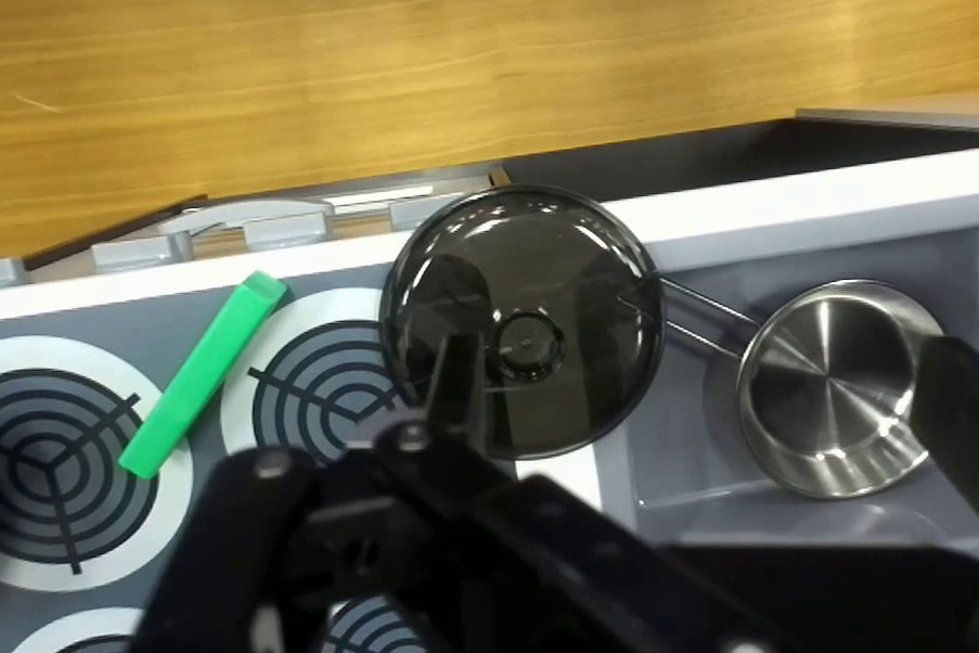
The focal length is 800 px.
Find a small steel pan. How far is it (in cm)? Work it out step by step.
Position in the image: (837, 394)
Edge pixels: (801, 492), (802, 294)
Size in pixels = sqrt((802 - 801)^2 + (492 - 294)^2) = 198 px
Actual size ≈ 11.0 cm
Distance = focal length * actual size / size in pixels = 800 * 11.0 / 198 = 44.4 cm
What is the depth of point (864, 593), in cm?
8.8
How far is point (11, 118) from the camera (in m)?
0.812
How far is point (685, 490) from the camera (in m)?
0.450
